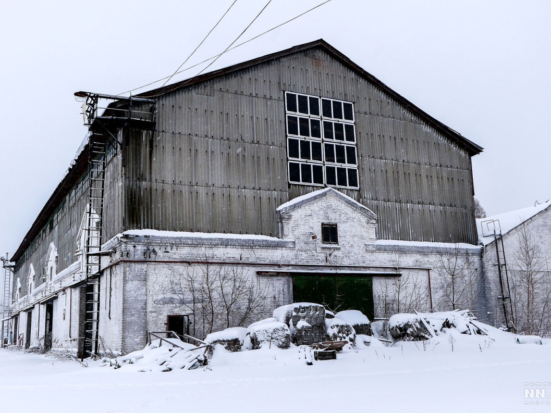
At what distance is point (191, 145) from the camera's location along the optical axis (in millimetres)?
17872

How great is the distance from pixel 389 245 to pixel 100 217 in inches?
418

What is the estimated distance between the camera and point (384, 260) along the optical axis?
2006 cm

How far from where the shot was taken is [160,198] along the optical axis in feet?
55.7

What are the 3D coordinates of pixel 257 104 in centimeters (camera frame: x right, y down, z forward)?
(-66, -369, 1937)

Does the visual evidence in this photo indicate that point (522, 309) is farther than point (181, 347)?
Yes

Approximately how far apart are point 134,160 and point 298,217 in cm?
595

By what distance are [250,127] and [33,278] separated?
24.5m

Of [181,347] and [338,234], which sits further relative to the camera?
[338,234]

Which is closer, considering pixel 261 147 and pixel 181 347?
pixel 181 347

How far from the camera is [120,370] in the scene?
1332 centimetres

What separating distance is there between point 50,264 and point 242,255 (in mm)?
16219

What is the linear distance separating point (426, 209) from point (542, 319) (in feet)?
21.4

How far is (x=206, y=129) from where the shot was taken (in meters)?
18.3

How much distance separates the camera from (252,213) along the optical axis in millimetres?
18350

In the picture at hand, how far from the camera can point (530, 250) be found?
22.6 m

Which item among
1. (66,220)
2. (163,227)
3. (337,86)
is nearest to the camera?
(163,227)

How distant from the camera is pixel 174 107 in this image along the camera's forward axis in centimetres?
1788

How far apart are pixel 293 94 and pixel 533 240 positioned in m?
12.0

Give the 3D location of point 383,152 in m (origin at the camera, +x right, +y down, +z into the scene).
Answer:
(4.31, -2.15, 21.28)

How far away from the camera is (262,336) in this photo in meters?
15.0

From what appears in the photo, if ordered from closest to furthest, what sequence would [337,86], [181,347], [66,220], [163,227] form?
[181,347]
[163,227]
[337,86]
[66,220]

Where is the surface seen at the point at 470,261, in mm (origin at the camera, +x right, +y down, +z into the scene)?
(7867, 2223, 21605)
